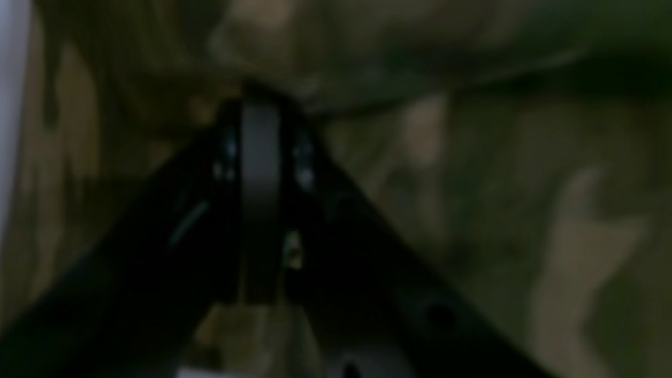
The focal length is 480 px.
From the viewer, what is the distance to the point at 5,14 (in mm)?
112

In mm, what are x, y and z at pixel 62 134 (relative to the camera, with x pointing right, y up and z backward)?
(-71, 14, -114)

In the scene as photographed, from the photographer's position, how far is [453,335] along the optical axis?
65mm

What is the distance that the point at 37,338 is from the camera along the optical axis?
0.180ft

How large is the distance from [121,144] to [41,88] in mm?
26

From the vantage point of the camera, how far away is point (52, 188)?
4.57 inches

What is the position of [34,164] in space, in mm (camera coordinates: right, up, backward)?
(-79, 6, -115)

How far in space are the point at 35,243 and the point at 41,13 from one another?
0.06 m

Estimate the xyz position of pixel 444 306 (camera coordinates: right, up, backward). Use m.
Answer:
(0.014, -0.016, -0.069)

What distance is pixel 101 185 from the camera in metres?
0.12

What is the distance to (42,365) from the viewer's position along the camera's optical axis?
5.2 centimetres

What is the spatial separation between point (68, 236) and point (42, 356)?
0.07m

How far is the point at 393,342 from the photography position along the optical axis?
0.07 meters

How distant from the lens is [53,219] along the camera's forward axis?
0.12 metres

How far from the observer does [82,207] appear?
0.385ft
